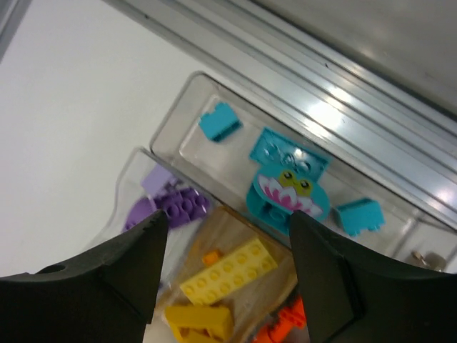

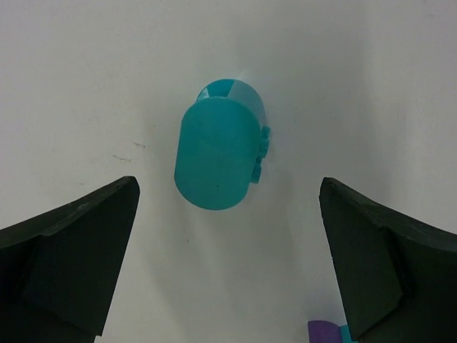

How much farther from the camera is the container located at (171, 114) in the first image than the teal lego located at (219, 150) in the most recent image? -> 5 in
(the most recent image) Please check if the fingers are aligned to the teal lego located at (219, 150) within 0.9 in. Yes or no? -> Yes
